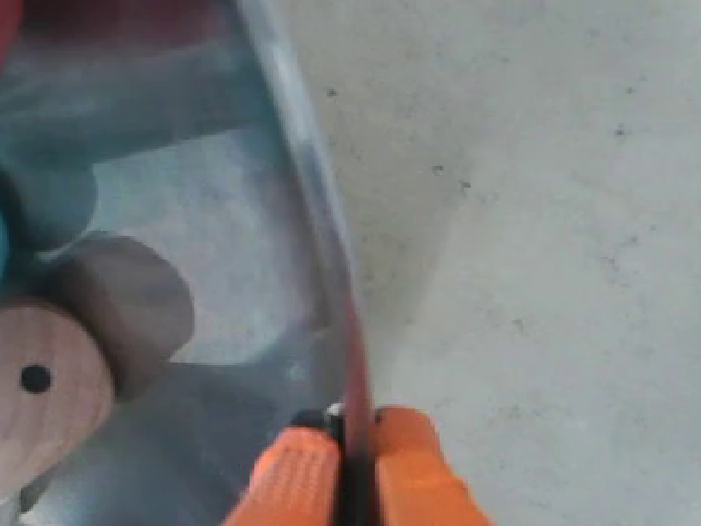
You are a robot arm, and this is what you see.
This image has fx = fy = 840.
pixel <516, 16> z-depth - 0.170 m
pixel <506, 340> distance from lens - 0.189 m
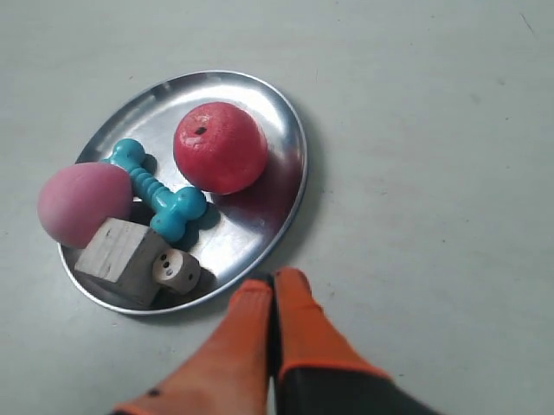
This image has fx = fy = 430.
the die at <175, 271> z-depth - 0.344 m
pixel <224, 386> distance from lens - 0.065 m
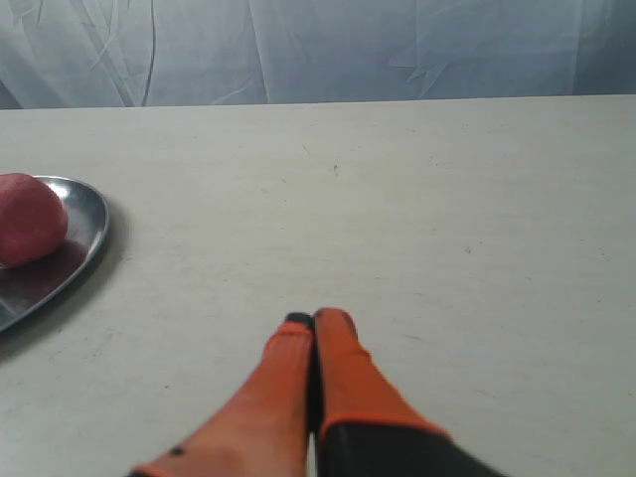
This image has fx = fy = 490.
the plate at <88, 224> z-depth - 0.468 m
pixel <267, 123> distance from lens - 0.628 m
